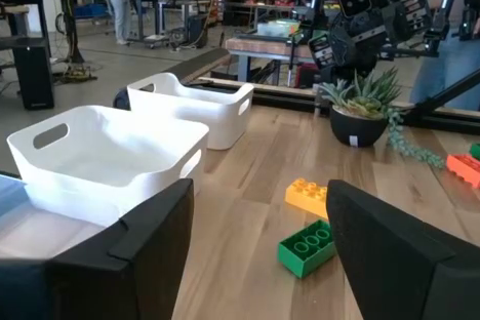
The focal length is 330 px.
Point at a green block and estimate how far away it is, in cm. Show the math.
Pixel: (306, 249)
Edge pixels: (298, 233), (318, 266)
Apparent size = sqrt((318 - 298)^2 + (266 - 233)^2) = 39 px
Actual size ≈ 3.5 cm
Distance = focal length * actual size / apparent size = 330 * 3.5 / 39 = 29.6 cm
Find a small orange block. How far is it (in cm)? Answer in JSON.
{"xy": [472, 170], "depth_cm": 47.3}
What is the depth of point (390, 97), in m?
0.582
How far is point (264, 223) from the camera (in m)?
0.376
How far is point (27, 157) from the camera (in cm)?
38.0
